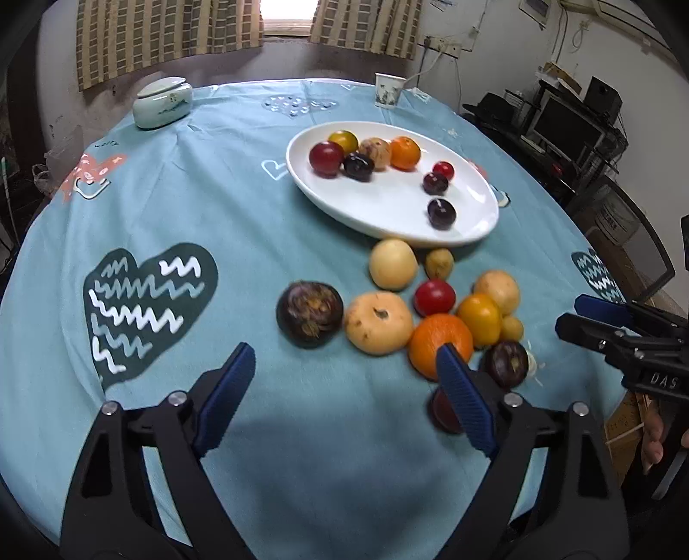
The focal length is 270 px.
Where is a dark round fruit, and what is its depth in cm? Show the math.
Pixel: (309, 312)
Edge pixels: (307, 348), (312, 281)
Apparent size = √((312 − 307)² + (348 − 281)²) = 67 px
True size ≈ 4.4 cm
Depth = focal length × true size ÷ apparent size = 270 × 4.4 ÷ 67 = 17.7 cm
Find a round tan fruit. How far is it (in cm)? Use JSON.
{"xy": [379, 323], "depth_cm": 16.2}
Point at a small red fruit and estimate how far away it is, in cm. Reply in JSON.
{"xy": [434, 296], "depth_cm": 18.6}
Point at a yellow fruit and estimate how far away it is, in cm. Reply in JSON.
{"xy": [477, 309], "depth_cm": 17.4}
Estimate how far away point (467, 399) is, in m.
0.079
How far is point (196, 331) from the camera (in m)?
0.161
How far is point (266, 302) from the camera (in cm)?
18.6
